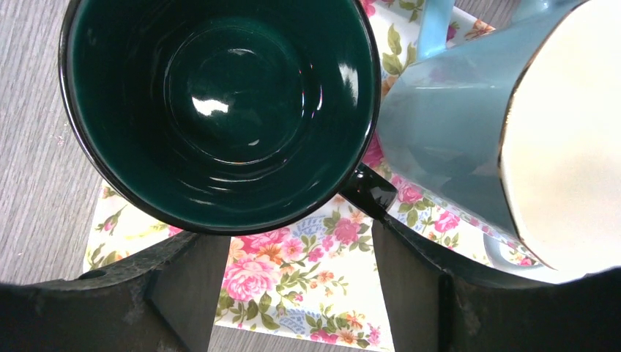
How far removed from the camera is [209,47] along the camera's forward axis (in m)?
0.125

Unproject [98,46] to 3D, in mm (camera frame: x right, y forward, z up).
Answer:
(-58, 87, 37)

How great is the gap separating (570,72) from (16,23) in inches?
8.60

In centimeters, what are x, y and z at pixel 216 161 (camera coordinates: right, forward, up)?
(-3.7, 13.1, 0.8)

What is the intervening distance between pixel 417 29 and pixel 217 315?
20.5cm

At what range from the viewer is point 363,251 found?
0.690 ft

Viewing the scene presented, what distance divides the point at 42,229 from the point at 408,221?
215 millimetres

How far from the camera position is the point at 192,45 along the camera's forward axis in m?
0.123

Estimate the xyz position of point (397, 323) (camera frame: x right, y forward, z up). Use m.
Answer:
(0.032, 0.110, -0.050)

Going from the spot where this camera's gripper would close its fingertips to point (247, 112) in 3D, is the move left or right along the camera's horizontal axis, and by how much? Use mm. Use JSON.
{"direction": "left", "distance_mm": 23}

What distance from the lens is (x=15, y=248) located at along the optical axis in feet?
0.554

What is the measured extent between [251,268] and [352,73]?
0.139 metres

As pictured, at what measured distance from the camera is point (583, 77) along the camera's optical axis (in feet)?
0.270

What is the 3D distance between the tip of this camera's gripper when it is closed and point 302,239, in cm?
5.4

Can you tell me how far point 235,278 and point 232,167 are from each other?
3.73 inches

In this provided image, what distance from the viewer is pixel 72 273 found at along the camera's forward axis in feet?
0.585

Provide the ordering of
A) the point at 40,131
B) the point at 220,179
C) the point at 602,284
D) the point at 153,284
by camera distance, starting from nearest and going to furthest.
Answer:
the point at 602,284
the point at 153,284
the point at 220,179
the point at 40,131

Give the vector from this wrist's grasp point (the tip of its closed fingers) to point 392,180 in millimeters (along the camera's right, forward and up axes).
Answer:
(57, 52, 18)

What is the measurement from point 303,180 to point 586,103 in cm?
8.4

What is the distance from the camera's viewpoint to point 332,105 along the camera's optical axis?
11.9cm

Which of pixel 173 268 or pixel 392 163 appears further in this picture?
pixel 392 163

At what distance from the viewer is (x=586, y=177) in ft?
0.299

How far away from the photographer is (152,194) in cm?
9.3

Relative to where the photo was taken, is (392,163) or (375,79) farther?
(392,163)

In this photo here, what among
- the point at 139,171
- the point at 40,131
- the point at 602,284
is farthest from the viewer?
the point at 40,131

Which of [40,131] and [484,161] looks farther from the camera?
[40,131]

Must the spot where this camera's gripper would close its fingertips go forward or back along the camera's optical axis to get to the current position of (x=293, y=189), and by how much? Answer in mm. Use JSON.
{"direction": "back", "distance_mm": 39}
